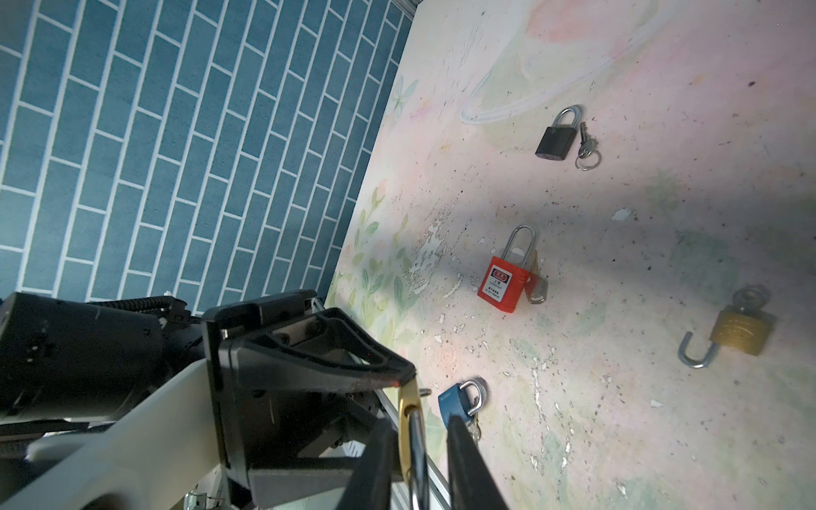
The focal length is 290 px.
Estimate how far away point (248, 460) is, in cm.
13.9
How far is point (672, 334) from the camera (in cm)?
20.2
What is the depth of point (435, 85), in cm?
52.4
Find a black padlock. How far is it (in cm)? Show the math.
Position in the image: (559, 135)
Endpoints: (548, 159), (573, 105)
Size in the image = √((573 − 548)² + (159 − 105)²) = 60 px
Real size ≈ 5.9 cm
Distance = focal length × real size / size in the image = 290 × 5.9 / 60 = 28.5 cm
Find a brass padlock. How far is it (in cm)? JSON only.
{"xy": [740, 330], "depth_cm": 17.1}
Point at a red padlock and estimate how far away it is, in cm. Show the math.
Position in the image: (505, 279)
Endpoints: (493, 257), (530, 274)
Size in the image = √((530 − 493)² + (274 − 257)²) = 41 px
Real size ≈ 4.1 cm
Distance = focal length × real size / size in the image = 290 × 4.1 / 41 = 29.0 cm
